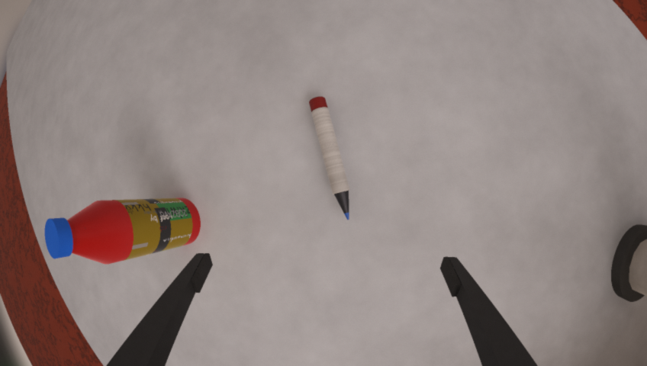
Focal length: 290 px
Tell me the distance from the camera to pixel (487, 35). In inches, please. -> 9.2 in
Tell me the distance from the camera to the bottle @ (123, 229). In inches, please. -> 7.5 in
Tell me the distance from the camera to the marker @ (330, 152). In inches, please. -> 9.9 in
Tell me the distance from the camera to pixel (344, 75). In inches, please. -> 10.5 in
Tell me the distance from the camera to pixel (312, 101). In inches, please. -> 10.1 in
